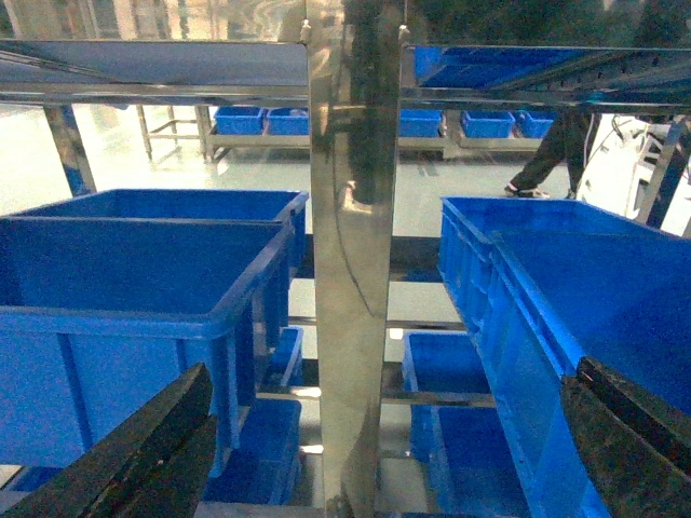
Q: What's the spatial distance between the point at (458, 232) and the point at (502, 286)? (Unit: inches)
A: about 10.3 inches
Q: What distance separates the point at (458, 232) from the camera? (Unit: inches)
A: about 30.5 inches
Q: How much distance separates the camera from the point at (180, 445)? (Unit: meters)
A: about 0.084 meters
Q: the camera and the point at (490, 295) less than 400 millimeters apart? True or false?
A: false
